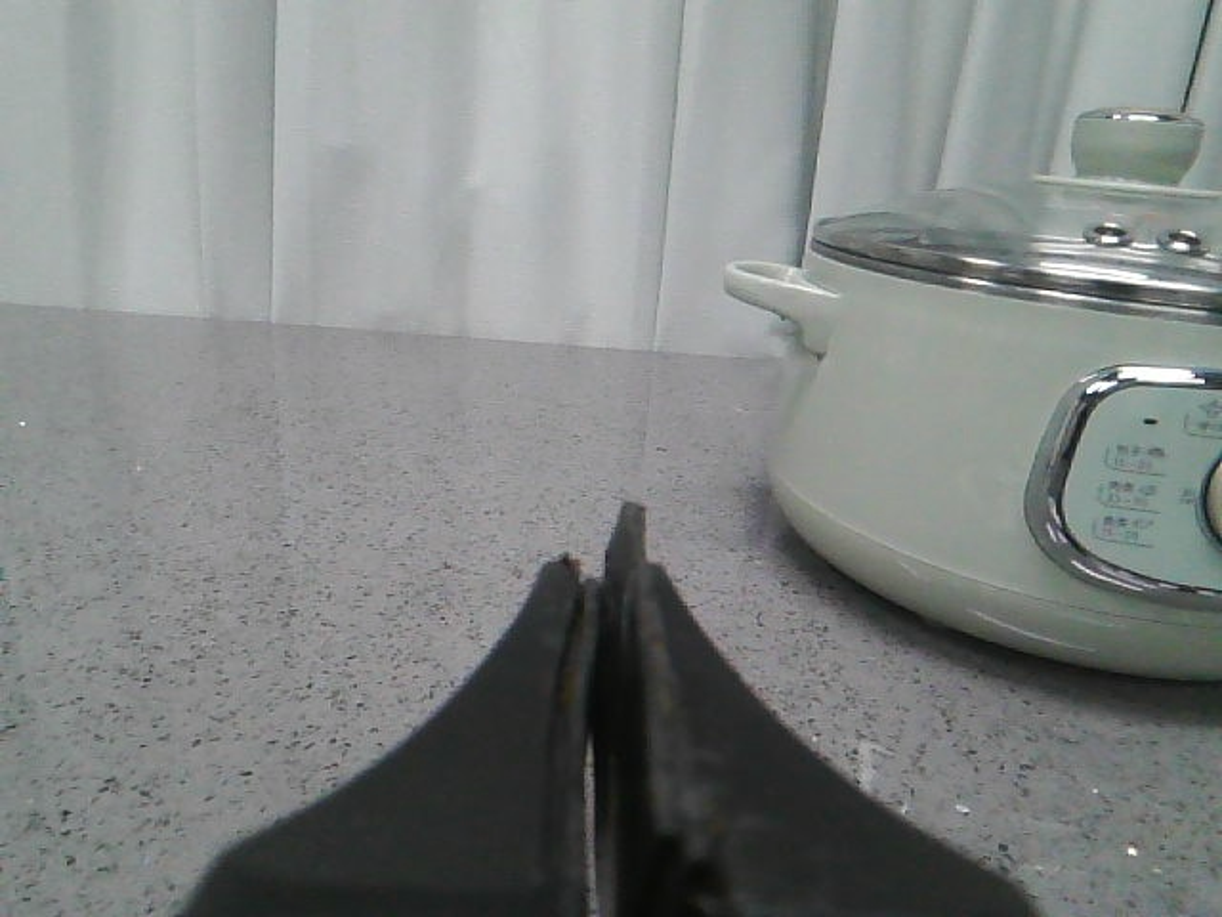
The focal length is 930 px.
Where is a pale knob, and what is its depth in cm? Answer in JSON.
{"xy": [1138, 144], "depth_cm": 36.0}
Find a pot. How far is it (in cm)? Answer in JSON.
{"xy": [991, 478], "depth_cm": 31.0}
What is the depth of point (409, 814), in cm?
6.3
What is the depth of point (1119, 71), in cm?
71.2
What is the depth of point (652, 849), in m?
0.069
